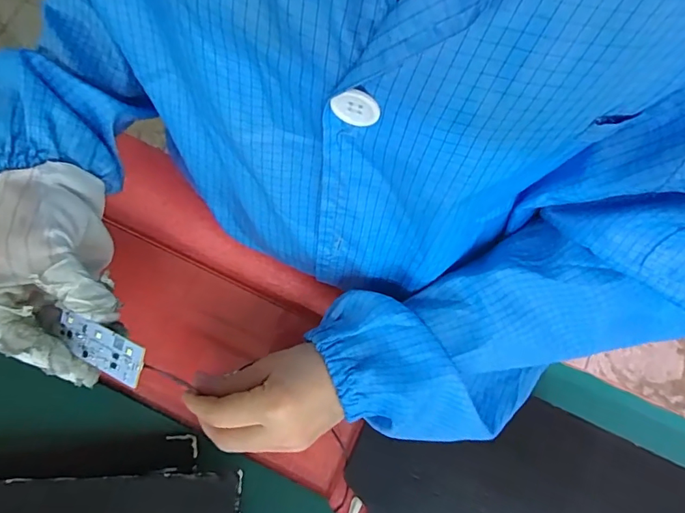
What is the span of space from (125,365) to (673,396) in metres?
1.28

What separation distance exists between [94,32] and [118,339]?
0.692 ft

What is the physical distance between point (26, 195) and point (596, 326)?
1.161 feet

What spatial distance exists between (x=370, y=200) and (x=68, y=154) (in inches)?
7.90

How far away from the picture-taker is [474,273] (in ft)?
0.99

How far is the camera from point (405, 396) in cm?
28.0

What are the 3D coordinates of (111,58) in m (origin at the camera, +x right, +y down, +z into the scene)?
(-0.159, -0.135, 0.336)

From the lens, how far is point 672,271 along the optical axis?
249 mm

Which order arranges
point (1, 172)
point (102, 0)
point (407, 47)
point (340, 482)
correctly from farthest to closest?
point (340, 482) → point (1, 172) → point (102, 0) → point (407, 47)

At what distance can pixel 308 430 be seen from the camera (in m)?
0.28

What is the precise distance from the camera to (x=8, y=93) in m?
0.30

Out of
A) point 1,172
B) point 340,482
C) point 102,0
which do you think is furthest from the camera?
point 340,482

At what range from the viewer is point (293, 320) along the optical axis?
0.38m

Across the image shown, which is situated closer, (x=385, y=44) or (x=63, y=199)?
(x=385, y=44)

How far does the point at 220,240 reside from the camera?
1.297 ft

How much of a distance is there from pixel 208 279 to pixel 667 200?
1.037 feet

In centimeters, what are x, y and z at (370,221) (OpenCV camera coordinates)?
(1.6, -1.9, 27.0)

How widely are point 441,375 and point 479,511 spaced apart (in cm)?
13.3

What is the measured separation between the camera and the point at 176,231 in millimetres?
403

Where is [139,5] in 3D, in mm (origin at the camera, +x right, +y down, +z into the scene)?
(-101, -124, 245)

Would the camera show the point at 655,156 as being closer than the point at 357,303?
Yes

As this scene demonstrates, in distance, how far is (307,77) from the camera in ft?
0.65
